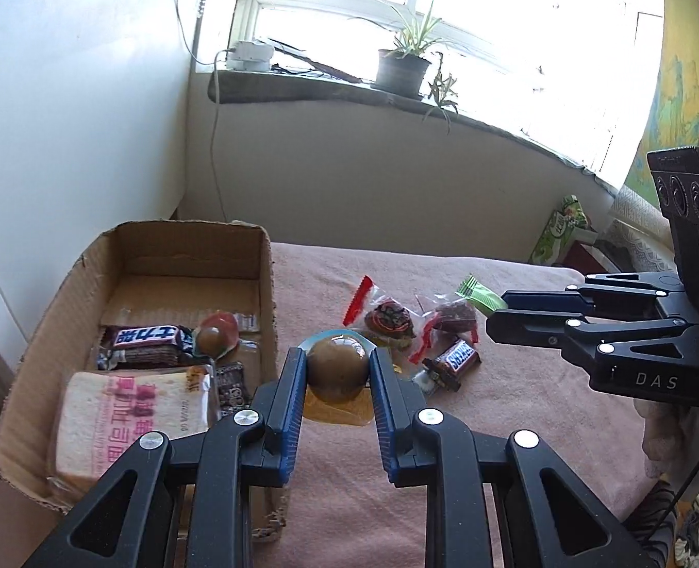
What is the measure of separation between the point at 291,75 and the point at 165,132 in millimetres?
310

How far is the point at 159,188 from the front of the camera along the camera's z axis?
0.531 m

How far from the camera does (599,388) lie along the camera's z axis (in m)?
0.097

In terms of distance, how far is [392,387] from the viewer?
9.7 cm

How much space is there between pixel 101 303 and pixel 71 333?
0.186 ft

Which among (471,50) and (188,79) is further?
(471,50)

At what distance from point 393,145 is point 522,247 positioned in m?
0.641

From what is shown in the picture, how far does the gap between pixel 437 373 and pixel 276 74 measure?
2.238 ft

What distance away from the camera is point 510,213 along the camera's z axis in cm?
93.4

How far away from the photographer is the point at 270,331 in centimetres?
21.0

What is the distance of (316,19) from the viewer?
1.044 meters

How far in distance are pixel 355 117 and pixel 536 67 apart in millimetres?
1495

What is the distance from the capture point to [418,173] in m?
0.794

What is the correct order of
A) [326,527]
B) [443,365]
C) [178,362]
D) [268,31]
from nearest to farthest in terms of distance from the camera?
1. [326,527]
2. [178,362]
3. [443,365]
4. [268,31]

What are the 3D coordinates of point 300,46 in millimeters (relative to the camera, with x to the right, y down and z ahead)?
(-205, -1046, 1101)

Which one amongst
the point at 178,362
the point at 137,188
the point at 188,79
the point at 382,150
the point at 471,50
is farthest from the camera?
the point at 471,50

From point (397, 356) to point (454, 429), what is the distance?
0.213m

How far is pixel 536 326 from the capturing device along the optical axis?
0.139 m

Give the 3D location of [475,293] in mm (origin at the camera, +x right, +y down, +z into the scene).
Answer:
(71, 5, 170)

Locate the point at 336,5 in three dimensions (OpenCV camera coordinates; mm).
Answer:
(-44, -1223, 1000)

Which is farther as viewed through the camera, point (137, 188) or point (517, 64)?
point (517, 64)

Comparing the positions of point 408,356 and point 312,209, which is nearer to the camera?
point 408,356

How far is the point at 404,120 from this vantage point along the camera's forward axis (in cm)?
70.3
